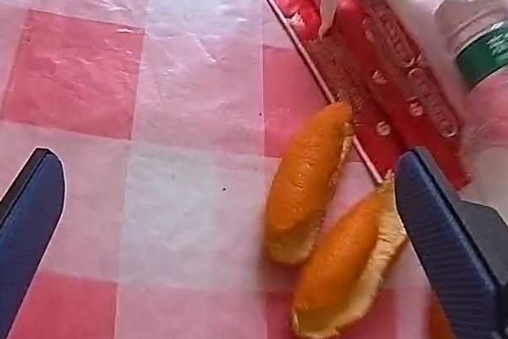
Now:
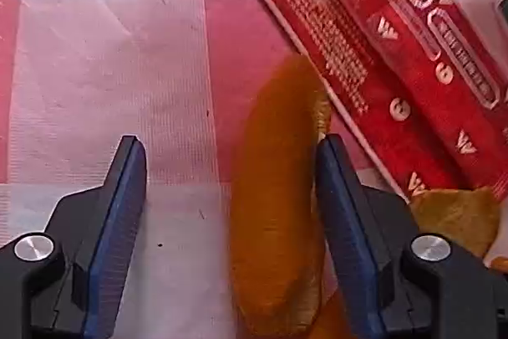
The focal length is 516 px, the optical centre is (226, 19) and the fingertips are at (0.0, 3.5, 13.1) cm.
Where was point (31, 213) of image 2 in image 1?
[145, 160]
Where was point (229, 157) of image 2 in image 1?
[272, 143]
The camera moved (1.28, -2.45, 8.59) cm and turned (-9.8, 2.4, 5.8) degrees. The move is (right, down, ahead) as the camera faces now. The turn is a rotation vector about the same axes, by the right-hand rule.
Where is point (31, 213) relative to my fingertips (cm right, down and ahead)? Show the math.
Same point in image 1: (145, 160)
Lens distortion: too large to triangulate
Depth by eye ≈ 11.9 cm
Right of the camera ≈ -5.0 cm
Down from the camera ≈ 5.0 cm
Offset = (right, down, depth) - fingertips = (-5.0, 5.0, 11.9) - (0.0, 3.5, 13.1) = (-5.0, 1.5, -1.2) cm
Would closing now pinch that exact spot? no
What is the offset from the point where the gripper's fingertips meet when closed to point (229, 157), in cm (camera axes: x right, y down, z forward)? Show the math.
Same point in image 1: (272, 143)
Lens distortion: small
Without the rotation = (272, 143) rotated by (9.8, -2.4, -5.8) degrees = (257, 48)
Disparity in y = 48 - 157 = -109 px
Pixels from centre = 48 - 19 = 29 px
Depth = (focal length * move down - pixels from centre * move ahead) / disparity = (516 * (-2.45) - 29 * 8.59) / (-109) = (-1264.2 - 249.11) / (-109) = -1513.31 / (-109) = 13.9 cm
Right of the camera = (x - centre x) * depth / focal length = (229 - 226) * 13.9 / 516 = 0.1 cm
Down from the camera = (y - centre y) * depth / focal length = (157 - 19) * 13.9 / 516 = 3.7 cm
Offset = (right, down, depth) - fingertips = (0.1, 3.7, 13.9) - (0.0, 3.5, 13.1) = (0.1, 0.2, 0.8) cm
Would closing now pinch that exact spot? maybe
